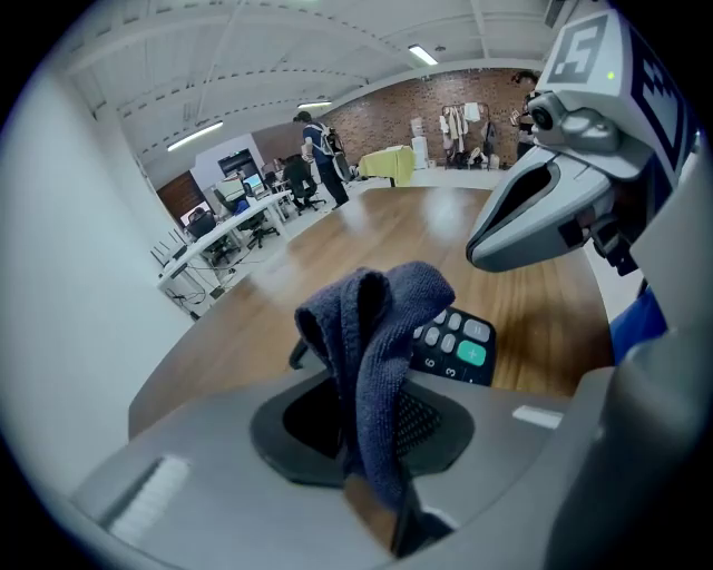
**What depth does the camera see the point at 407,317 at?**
3.3 in

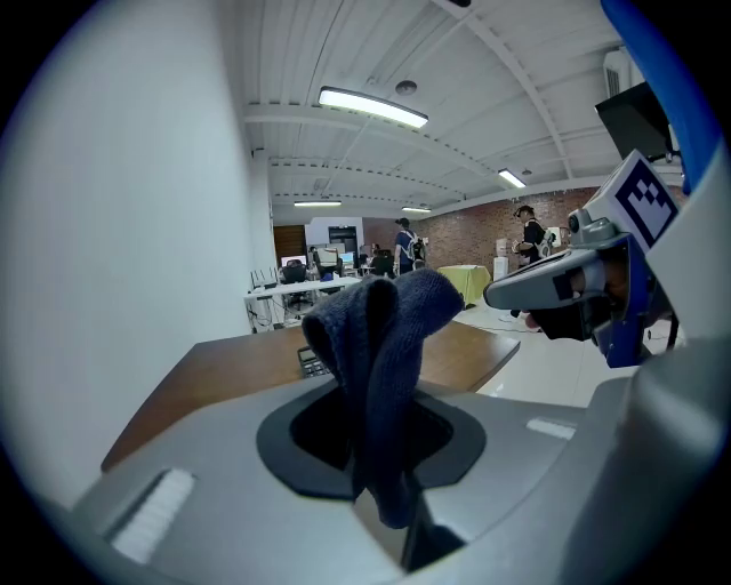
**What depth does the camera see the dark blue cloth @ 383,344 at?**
3.2 in

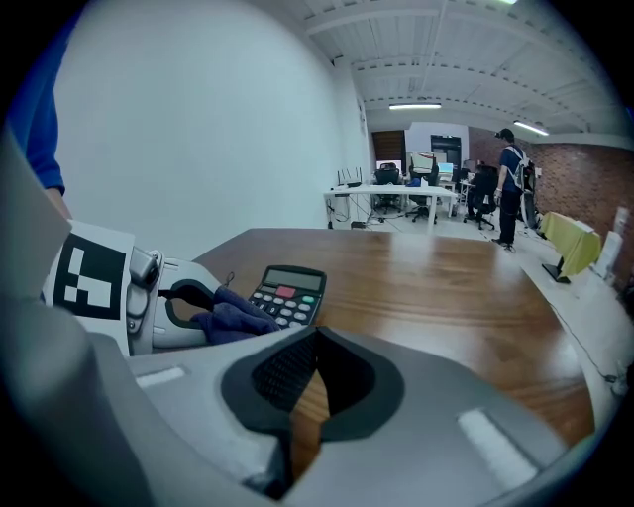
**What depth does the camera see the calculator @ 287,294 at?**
9.0 in

